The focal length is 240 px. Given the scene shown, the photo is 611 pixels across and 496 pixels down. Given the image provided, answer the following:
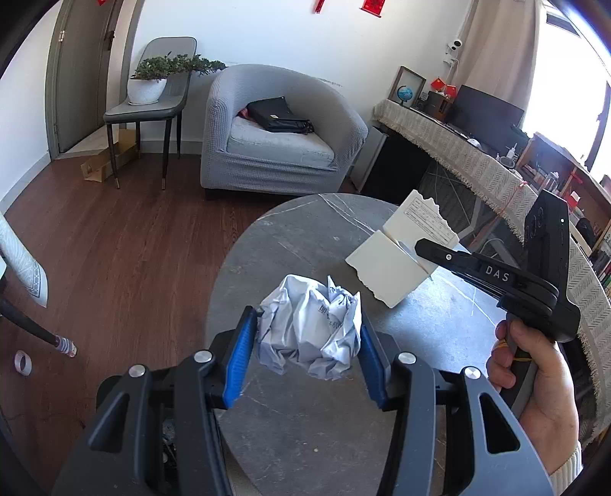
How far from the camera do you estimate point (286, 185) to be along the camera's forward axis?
1.053 meters

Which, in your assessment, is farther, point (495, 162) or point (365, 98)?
point (365, 98)

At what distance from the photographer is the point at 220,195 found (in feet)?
3.759

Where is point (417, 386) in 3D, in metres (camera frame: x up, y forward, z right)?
(-0.043, 0.060, 0.037)

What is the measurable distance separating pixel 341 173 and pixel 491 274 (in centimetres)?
102.8

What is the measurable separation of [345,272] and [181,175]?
1293mm

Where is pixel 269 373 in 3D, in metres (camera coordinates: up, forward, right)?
(-0.085, 0.150, -0.024)

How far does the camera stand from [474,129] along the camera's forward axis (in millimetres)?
1065

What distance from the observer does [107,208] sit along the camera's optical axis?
33.20 inches

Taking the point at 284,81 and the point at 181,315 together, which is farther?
the point at 284,81

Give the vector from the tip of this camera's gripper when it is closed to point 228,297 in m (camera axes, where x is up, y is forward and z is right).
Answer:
(-0.002, 0.053, -0.062)

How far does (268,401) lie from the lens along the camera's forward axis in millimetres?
135

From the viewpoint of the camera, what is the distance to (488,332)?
0.793 ft

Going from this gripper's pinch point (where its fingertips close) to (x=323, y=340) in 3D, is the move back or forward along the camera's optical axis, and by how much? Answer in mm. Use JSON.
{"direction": "back", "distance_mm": 28}

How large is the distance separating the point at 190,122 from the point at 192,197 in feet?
1.968

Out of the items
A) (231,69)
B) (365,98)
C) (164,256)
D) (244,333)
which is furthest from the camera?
(365,98)

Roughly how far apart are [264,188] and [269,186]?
24 mm

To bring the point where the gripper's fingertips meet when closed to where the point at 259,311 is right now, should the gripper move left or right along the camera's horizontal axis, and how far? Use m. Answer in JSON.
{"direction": "left", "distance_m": 0.021}

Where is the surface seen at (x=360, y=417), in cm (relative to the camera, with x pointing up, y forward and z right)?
(-12.3, 14.0, 4.3)

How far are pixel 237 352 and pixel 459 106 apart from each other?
1.907m

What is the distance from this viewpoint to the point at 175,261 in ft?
2.591

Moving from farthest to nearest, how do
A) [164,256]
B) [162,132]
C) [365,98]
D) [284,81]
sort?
[365,98] → [162,132] → [284,81] → [164,256]

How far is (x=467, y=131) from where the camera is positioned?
112.4 centimetres

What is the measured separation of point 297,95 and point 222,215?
81.2 centimetres

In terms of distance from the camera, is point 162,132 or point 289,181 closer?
point 289,181

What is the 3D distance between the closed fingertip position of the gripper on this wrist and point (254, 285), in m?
0.082

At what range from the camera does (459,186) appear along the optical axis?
1.278 metres
